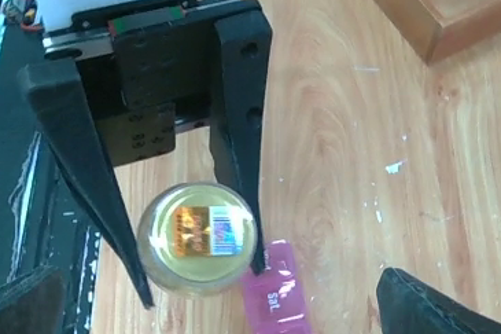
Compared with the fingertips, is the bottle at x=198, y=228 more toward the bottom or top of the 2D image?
top
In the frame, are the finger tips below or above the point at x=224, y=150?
below
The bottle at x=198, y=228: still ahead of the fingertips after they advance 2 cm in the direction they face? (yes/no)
yes
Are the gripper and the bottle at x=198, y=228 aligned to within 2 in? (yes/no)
yes
